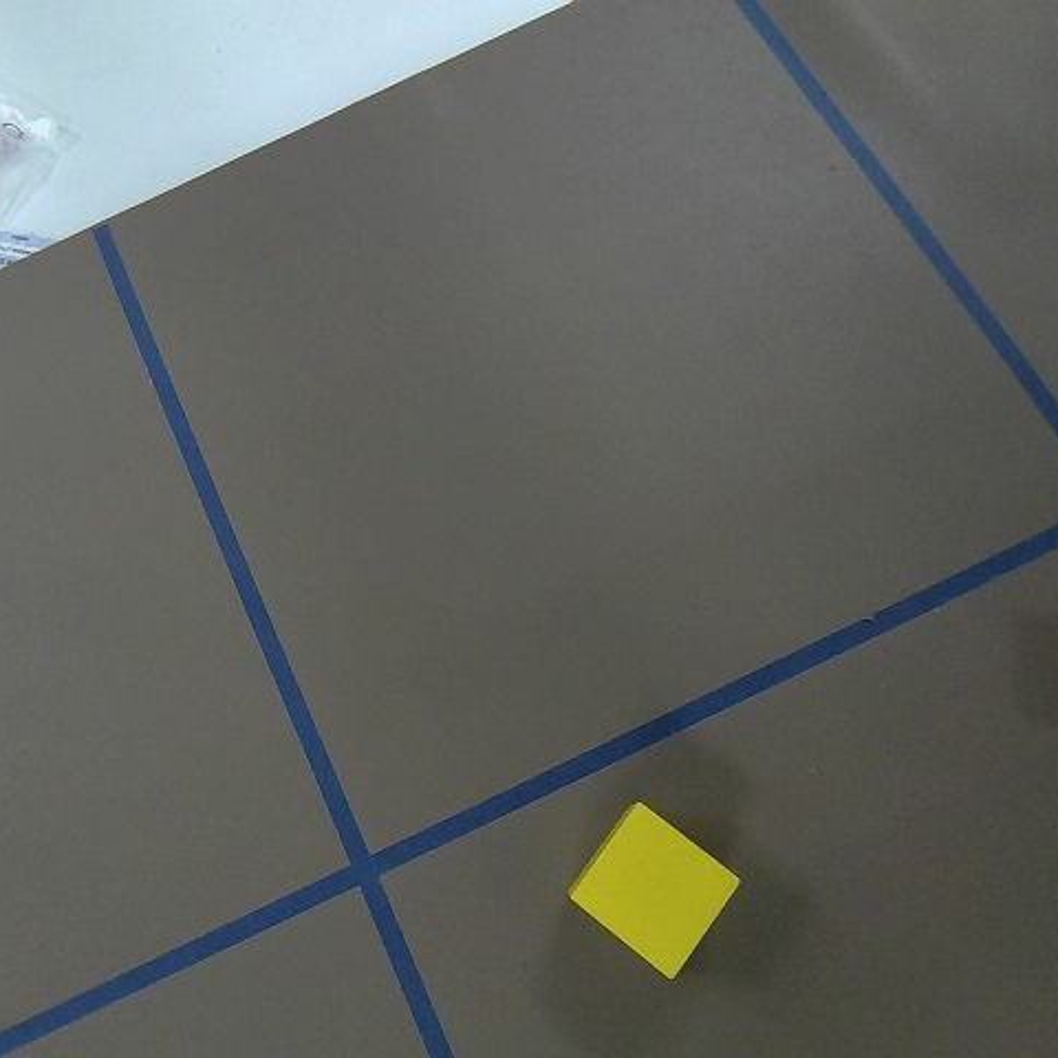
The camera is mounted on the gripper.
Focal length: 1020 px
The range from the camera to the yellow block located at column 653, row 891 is 42.4 cm.
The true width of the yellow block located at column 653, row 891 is 5.4 cm.
